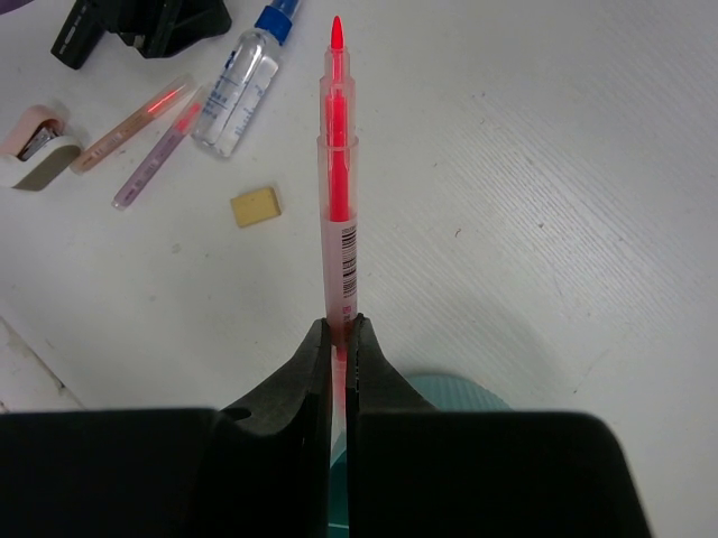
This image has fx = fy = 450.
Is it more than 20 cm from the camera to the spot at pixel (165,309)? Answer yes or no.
Yes.
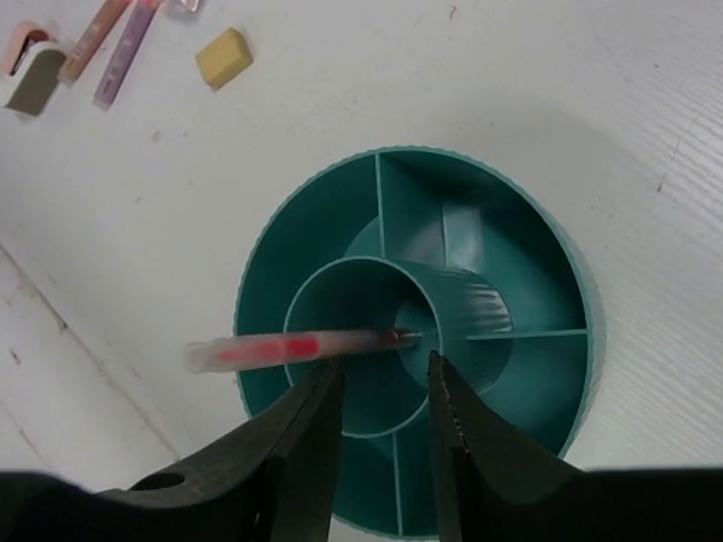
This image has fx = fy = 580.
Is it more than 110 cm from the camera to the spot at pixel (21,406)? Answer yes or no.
No.
